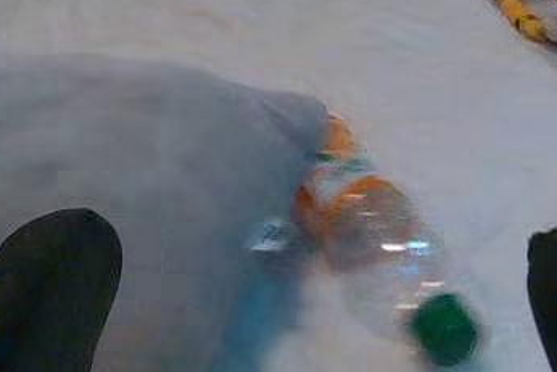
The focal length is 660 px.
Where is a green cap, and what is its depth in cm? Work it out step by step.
Location: (445, 329)
Edges: (427, 302), (465, 360)
Size in pixels = sqrt((465 - 427)**2 + (360 - 302)**2) = 69 px
Real size ~ 3.2 cm
Distance = focal length * real size / size in pixels = 660 * 3.2 / 69 = 30.6 cm
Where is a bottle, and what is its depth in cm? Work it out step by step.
Location: (390, 260)
Edges: (316, 167), (463, 363)
Size in pixels = sqrt((463 - 316)**2 + (363 - 167)**2) = 245 px
Real size ~ 13.1 cm
Distance = focal length * real size / size in pixels = 660 * 13.1 / 245 = 35.3 cm
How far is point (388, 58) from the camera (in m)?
0.568
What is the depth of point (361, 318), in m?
0.342
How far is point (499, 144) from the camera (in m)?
0.444
